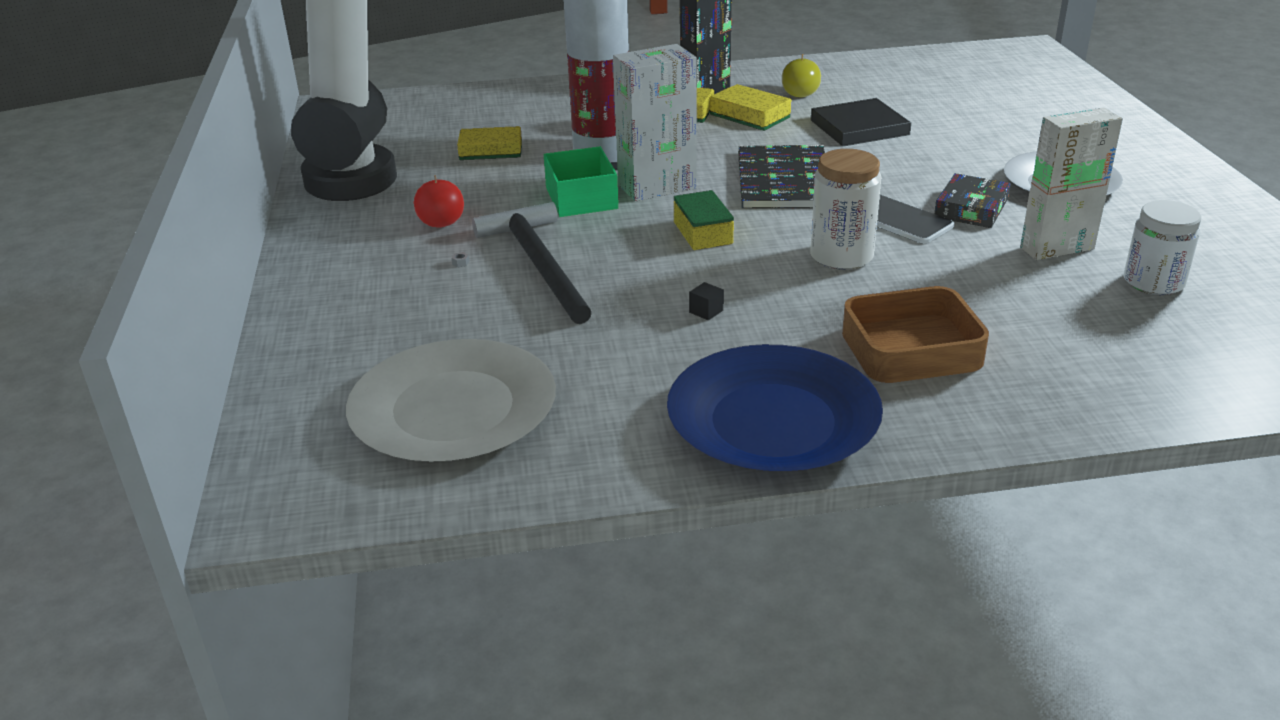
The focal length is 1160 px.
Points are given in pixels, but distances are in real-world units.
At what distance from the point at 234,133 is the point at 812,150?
0.798 meters

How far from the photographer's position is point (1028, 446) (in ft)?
3.717

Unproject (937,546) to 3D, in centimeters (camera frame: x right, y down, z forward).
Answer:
(52.9, 33.2, 206.4)

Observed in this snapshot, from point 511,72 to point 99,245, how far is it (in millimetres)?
1586

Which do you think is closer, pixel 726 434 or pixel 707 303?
pixel 726 434

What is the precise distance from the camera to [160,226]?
1.066 meters

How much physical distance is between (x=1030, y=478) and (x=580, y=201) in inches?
28.20

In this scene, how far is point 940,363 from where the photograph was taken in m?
1.226

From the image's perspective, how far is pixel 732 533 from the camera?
2106 mm

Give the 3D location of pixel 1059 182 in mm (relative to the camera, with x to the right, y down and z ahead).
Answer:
(499, -211, 1380)

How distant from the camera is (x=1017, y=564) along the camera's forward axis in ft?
6.631

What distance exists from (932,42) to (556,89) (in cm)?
269.4

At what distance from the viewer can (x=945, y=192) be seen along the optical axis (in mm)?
1541

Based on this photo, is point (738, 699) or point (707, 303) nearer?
point (707, 303)

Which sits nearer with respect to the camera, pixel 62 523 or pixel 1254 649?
pixel 1254 649

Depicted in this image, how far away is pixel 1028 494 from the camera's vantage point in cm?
217.3

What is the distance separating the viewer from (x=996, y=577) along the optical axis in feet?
6.550
